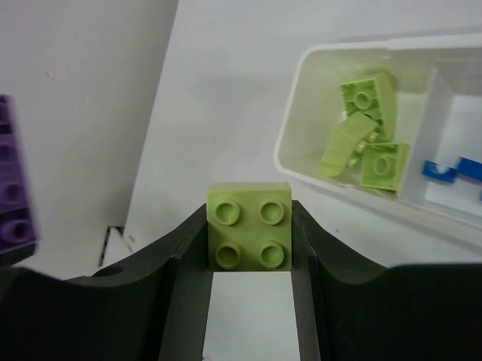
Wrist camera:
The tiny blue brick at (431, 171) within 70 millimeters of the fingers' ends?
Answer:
No.
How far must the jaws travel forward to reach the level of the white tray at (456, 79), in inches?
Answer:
Still 3.4 inches.
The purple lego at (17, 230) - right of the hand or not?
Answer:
No.
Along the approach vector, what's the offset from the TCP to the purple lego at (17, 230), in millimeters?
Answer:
5 millimeters forward.
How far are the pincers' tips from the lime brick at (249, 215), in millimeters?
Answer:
Around 29 millimeters to the lime brick at (249, 215).
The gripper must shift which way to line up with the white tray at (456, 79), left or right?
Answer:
Hmm, right.
